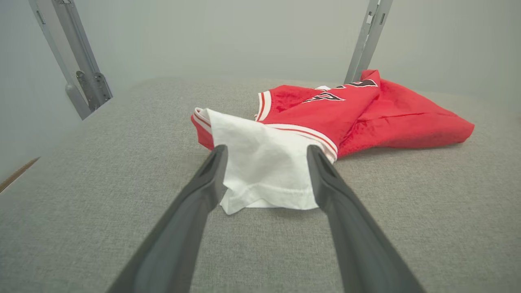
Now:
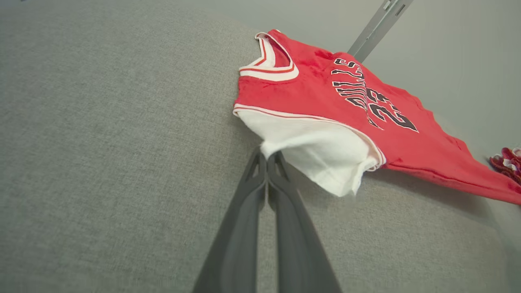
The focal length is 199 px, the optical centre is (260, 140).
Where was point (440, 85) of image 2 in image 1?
[451, 67]
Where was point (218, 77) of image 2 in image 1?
hidden
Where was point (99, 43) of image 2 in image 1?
[157, 126]
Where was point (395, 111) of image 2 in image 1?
hidden
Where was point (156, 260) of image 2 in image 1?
[242, 275]
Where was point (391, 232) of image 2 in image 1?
[442, 213]
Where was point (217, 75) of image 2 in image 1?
hidden
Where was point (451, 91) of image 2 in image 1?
[465, 69]
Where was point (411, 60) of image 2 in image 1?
[412, 56]
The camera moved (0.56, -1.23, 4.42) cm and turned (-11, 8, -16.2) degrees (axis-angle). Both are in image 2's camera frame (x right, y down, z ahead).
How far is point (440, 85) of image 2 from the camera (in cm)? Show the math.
In image 1: (451, 67)
Lens distortion: too large to triangulate
Depth ≈ 76.0 cm
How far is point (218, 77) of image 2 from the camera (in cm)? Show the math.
In image 1: hidden, so can't triangulate
Depth ≈ 23.7 cm
